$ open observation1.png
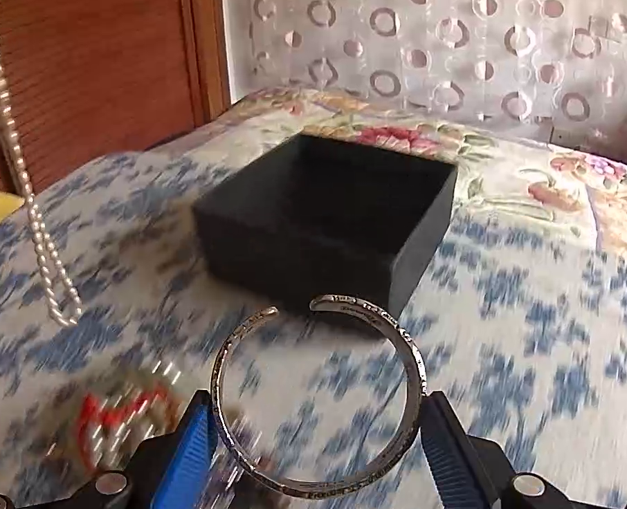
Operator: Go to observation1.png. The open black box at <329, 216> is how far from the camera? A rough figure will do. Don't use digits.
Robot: Three hundred twenty-four millimetres.
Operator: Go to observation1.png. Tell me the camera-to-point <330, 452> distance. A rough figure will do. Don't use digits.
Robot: One hundred seventy-seven millimetres.
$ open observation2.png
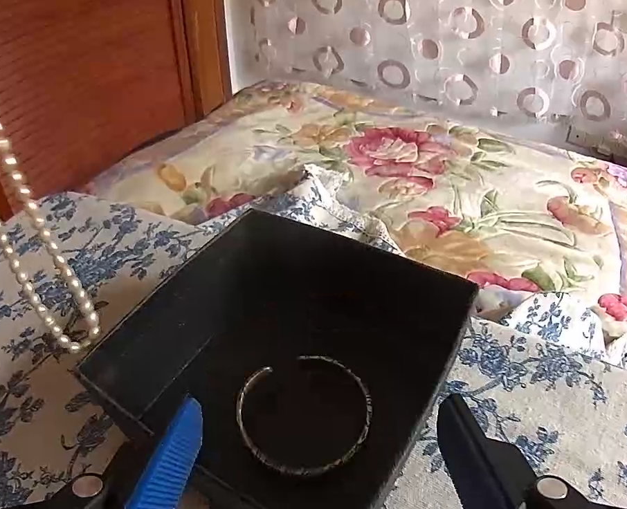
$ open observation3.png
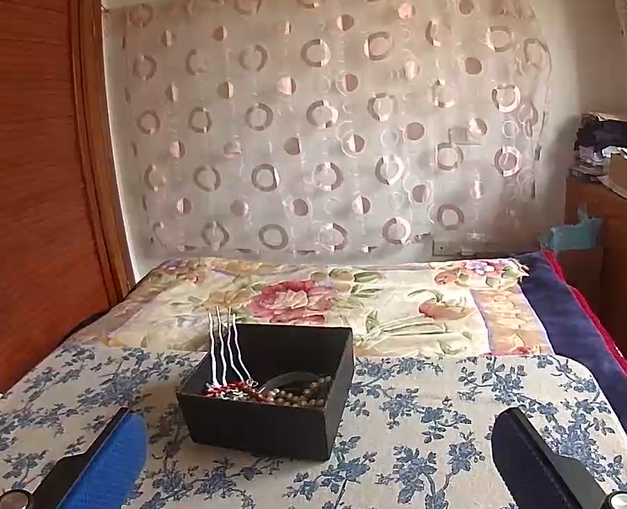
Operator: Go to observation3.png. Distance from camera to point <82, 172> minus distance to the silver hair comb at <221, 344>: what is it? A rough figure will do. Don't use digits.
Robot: Eight hundred seventy-nine millimetres.
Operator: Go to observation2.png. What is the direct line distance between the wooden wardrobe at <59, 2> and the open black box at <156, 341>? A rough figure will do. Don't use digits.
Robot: Nine hundred seventy-seven millimetres.
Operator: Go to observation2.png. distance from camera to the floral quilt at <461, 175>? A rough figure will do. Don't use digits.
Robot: Nine hundred fifty-five millimetres.
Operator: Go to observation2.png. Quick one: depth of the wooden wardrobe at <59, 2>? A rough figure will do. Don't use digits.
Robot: Seven hundred twenty-eight millimetres.
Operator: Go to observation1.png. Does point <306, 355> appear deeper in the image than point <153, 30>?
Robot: No.
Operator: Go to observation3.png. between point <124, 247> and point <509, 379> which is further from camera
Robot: Point <124, 247>.
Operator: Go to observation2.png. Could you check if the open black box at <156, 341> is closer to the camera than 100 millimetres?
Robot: No.
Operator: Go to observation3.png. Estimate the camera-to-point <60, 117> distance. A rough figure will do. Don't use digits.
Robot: One thousand one hundred fifty-two millimetres.
